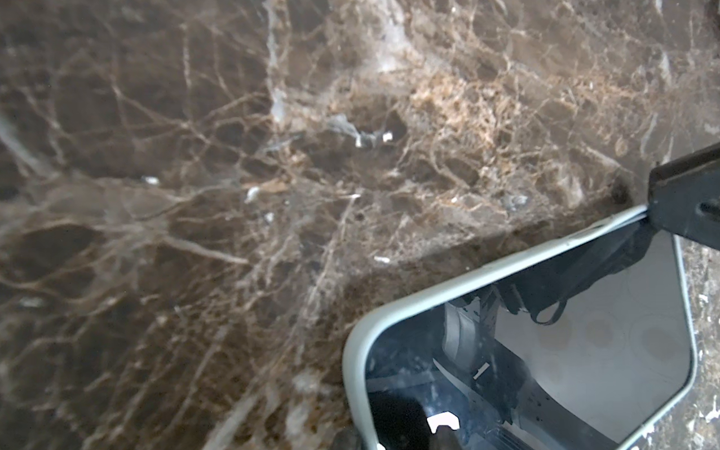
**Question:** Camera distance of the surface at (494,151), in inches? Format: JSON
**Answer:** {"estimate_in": 4.9}

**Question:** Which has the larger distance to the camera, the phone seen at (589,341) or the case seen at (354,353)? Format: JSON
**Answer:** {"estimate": "phone"}

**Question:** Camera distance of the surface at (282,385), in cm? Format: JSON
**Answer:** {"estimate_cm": 9.3}

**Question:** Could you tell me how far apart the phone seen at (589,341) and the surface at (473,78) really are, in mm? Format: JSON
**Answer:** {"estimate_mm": 91}

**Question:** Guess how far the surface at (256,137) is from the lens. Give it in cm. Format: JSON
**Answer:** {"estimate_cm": 9.4}

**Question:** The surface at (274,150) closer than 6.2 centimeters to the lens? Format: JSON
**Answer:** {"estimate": false}

